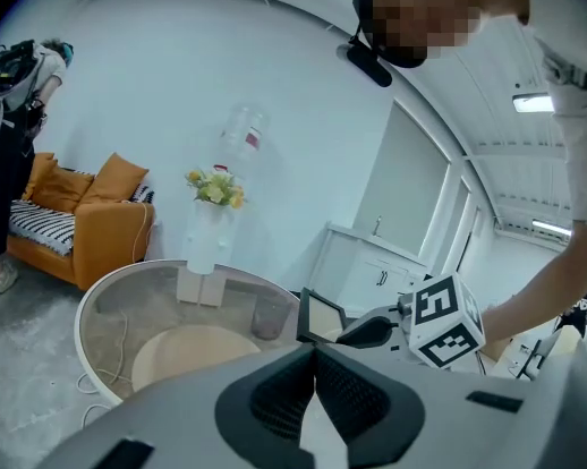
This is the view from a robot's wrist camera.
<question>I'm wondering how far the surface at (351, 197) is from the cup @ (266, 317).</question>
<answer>It's about 129 cm.</answer>
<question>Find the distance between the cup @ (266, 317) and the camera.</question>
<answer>Close to 63 cm.</answer>
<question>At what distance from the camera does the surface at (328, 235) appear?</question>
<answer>The depth is 146 cm.</answer>
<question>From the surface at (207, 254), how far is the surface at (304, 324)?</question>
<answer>About 43 cm.</answer>
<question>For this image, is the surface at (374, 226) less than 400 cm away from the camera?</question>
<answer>Yep.</answer>
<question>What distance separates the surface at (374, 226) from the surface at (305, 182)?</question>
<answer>The distance is about 90 cm.</answer>
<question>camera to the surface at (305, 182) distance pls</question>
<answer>Estimated at 139 cm.</answer>
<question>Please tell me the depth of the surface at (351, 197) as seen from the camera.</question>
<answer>It's 152 cm away.</answer>
